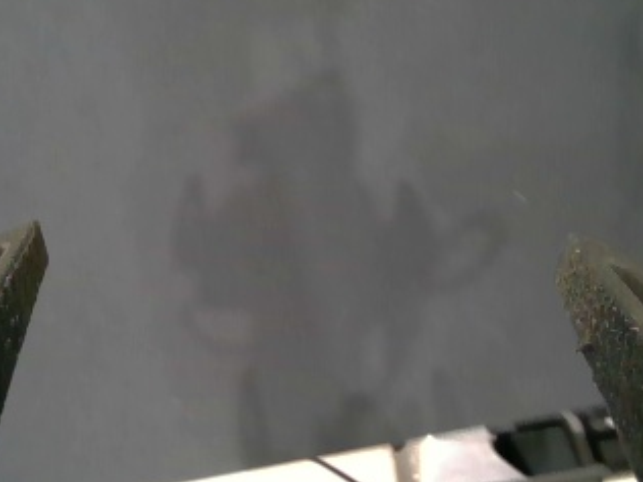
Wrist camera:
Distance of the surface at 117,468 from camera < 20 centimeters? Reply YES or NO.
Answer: NO
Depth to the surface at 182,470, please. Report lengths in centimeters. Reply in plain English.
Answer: The distance between the lens and the surface at 182,470 is 37.9 centimeters.
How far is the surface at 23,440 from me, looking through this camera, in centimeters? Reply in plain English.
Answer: In camera coordinates, the surface at 23,440 has a depth of 37.0 centimeters.
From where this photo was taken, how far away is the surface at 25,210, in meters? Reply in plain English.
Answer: The depth of the surface at 25,210 is 0.340 meters.
